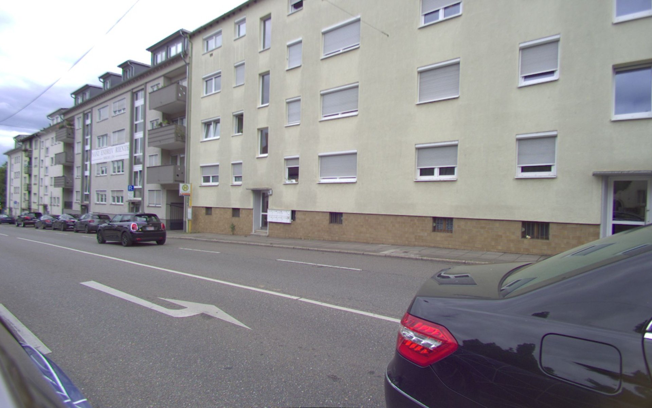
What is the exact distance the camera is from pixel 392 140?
13774 mm

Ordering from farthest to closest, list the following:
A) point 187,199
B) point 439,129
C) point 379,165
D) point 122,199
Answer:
point 122,199
point 187,199
point 379,165
point 439,129

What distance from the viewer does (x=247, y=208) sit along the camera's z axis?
19483 millimetres

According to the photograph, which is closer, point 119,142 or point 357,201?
point 357,201

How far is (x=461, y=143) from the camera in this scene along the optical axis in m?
12.1

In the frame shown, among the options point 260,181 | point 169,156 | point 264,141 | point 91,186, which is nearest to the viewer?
point 260,181

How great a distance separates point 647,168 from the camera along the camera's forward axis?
28.9 ft

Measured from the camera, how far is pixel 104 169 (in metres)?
34.1

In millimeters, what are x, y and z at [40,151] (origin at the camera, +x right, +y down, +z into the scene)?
(-41166, -7283, 49805)

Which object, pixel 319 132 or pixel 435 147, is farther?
pixel 319 132

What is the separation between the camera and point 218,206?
21.3 meters

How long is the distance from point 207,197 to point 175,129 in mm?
5331

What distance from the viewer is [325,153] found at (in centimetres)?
1597

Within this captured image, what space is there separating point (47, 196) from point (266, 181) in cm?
4529

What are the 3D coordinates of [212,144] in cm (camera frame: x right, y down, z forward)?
(-704, -365, 2188)

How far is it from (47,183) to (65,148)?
9270 mm

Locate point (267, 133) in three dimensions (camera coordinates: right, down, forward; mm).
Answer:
(-2897, -3678, 18455)

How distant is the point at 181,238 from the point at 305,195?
8.39 metres

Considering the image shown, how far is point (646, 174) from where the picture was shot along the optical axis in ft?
30.7

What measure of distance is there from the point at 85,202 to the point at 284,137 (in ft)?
104

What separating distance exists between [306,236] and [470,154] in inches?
329

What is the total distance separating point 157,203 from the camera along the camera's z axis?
26831 millimetres

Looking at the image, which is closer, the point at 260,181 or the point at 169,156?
the point at 260,181
